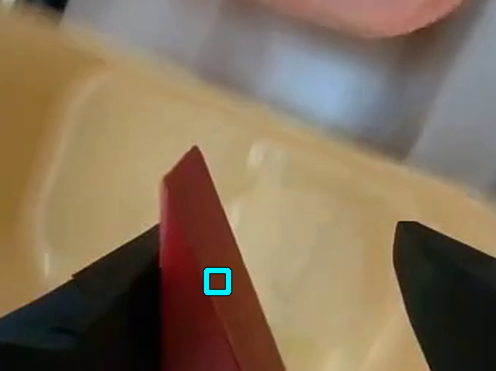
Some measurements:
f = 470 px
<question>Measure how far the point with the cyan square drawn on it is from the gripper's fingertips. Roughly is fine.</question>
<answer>3 centimeters.</answer>
